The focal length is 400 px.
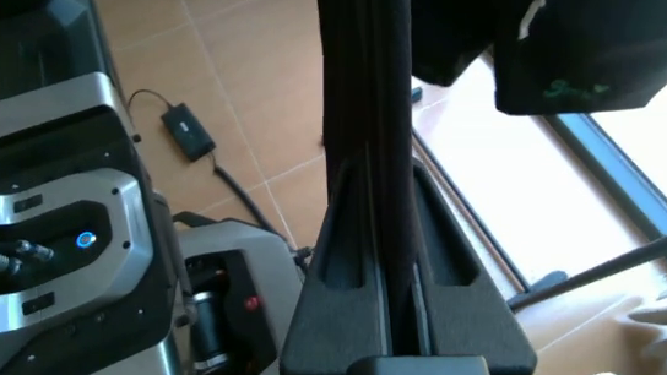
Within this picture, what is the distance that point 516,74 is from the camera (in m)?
0.60

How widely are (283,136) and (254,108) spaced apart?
0.17m

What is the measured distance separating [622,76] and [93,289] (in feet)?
2.33

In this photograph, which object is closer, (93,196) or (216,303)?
(93,196)

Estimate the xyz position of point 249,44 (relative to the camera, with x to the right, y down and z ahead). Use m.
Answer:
(-0.323, -0.555, 1.539)

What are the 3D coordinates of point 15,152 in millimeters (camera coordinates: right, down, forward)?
(-335, -37, 428)

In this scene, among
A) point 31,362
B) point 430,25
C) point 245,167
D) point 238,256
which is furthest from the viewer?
point 245,167

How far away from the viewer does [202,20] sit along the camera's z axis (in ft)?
5.30

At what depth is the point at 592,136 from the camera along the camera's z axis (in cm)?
119.8

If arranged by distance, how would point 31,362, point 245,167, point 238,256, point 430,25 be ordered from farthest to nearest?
point 245,167 > point 238,256 > point 430,25 > point 31,362

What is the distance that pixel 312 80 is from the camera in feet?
4.74

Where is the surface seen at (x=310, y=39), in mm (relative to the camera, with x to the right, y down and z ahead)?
(-85, -569, 1516)

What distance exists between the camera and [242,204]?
4.219 feet

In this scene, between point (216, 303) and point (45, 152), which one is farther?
point (216, 303)

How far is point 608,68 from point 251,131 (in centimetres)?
108.3

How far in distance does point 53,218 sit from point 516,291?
1.10m

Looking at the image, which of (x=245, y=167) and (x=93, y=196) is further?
(x=245, y=167)

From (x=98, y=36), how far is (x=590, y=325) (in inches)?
50.97

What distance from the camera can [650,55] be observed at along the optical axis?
19.42 inches

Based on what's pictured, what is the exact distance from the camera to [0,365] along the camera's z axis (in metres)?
0.35

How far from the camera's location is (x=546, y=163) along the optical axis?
48.09 inches

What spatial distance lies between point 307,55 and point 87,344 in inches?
51.26

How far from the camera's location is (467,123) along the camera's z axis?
4.285ft
